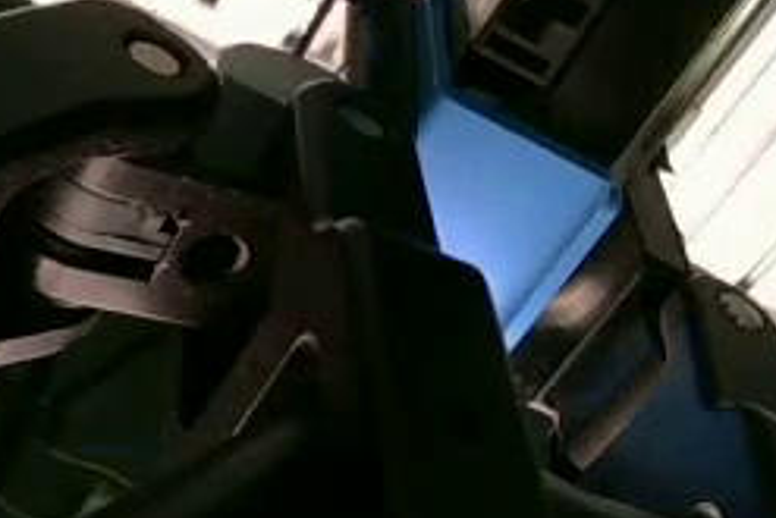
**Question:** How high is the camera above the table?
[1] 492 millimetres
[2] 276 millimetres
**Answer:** 1

